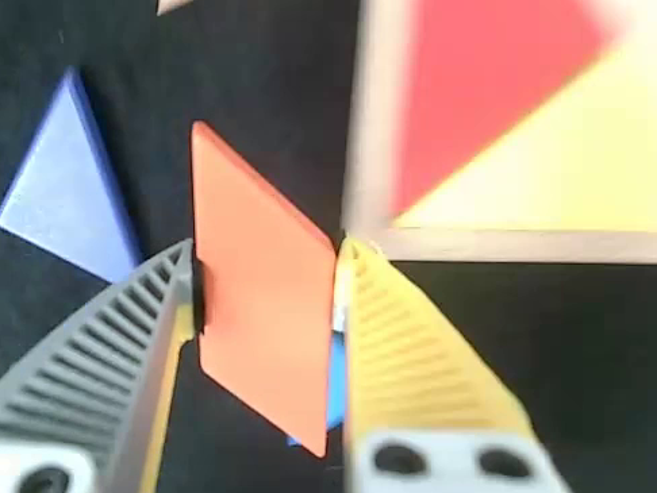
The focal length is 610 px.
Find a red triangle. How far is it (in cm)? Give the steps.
Pixel: (506, 31)
Edge pixels: (416, 27), (596, 52)
Span in pixels = √((596 - 416)² + (52 - 27)²) = 182 px
Physical span ≈ 4.7 cm
Distance from the camera = focal length × physical span / span in pixels = 610 × 4.7 / 182 = 15.8 cm
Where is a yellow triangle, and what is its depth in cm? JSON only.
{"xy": [599, 158], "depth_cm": 17.0}
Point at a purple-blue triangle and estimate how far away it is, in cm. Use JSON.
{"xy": [61, 205], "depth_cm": 17.1}
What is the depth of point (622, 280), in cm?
18.6
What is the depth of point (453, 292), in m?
0.188
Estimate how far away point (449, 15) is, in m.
0.152
